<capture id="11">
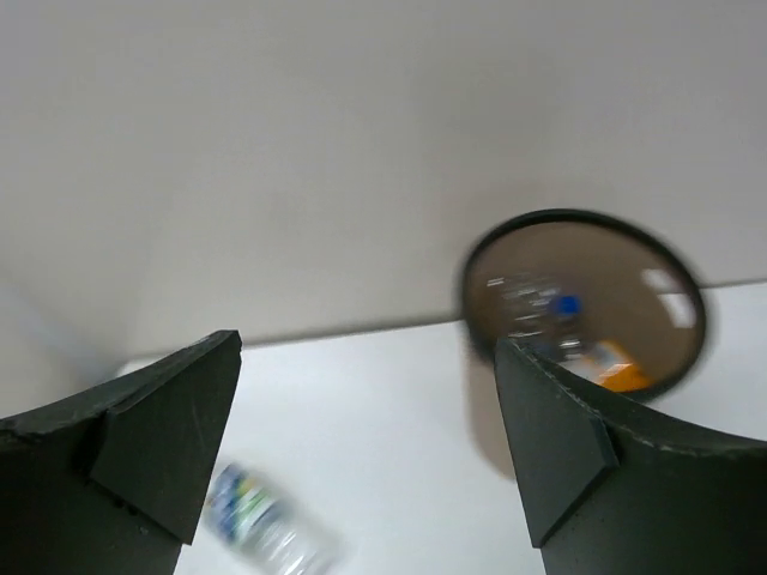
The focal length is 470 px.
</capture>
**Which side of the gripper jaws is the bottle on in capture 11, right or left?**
left

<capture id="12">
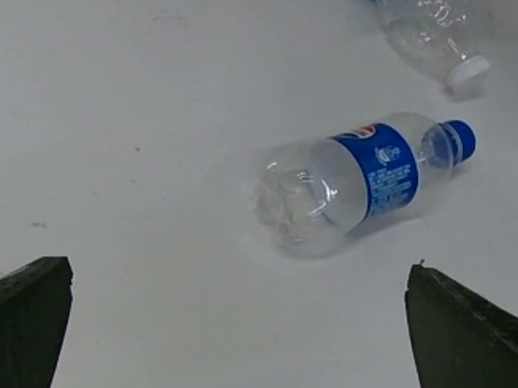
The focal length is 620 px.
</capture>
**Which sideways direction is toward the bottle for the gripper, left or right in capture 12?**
right

